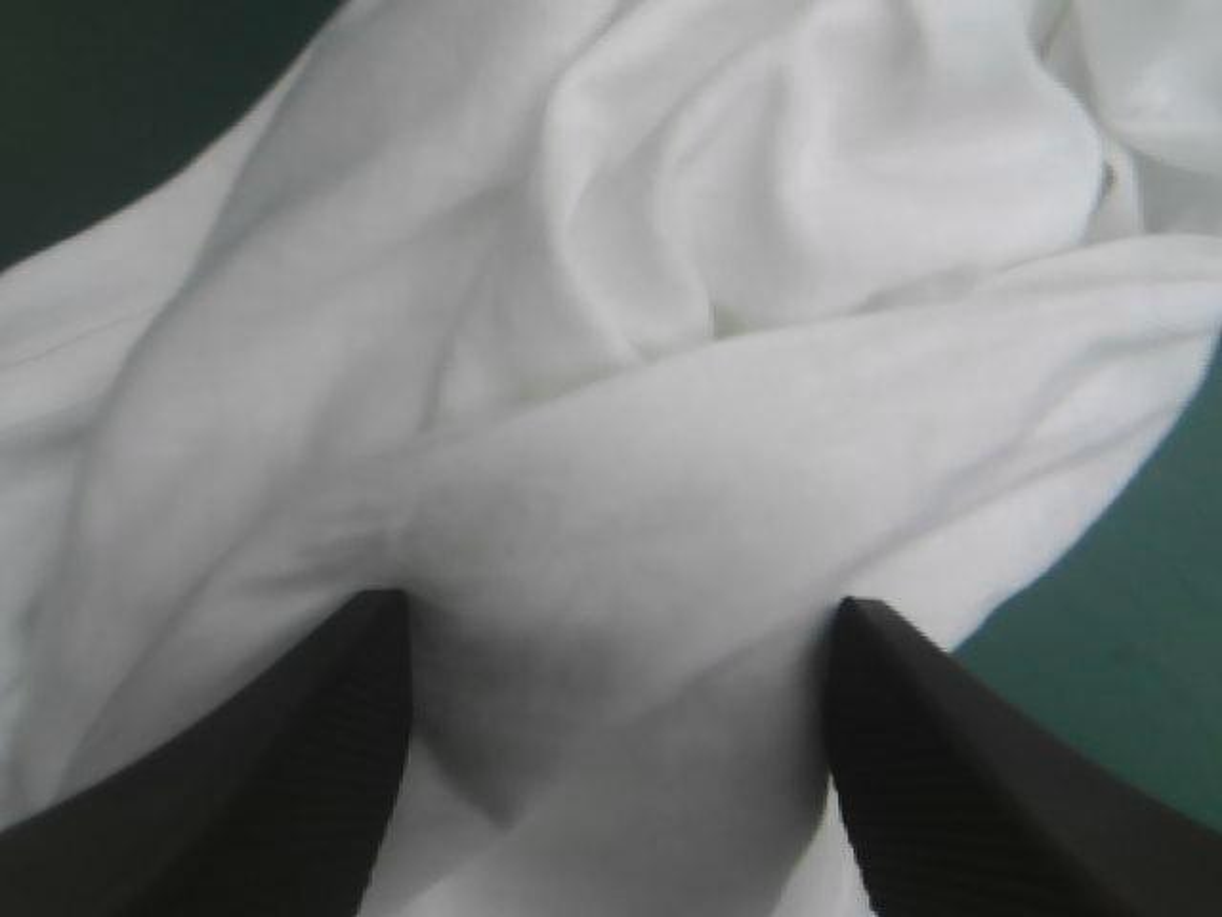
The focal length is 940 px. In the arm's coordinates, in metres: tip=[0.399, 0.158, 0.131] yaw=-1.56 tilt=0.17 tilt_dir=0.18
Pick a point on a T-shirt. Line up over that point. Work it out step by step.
T-shirt: at (669, 287)
Spot straight below the gripper: (619, 662)
Gap right in the picture: about 0.006 m
Gap up in the picture: about 0.048 m
Picture right, in the arm's axes = (cos(yaw), sin(yaw)) = (cos(-1.56), sin(-1.56)) = (0.011, -1.000)
Picture up, in the arm's axes = (-sin(yaw), cos(yaw)) = (1.000, 0.011)
Move = gap right * picture right + gap up * picture up = 0.006 * (0.011, -1.000) + 0.048 * (1.000, 0.011) = (0.048, -0.005) m
Goal = tip + move = (0.399, 0.158) + (0.048, -0.005) = (0.447, 0.153) m
Length of the move = sqrt(0.048^2 + (-0.005)^2) = 0.048 m
Lined up before the move (within 0.02 m)? 0.048 >= 0.02, so no
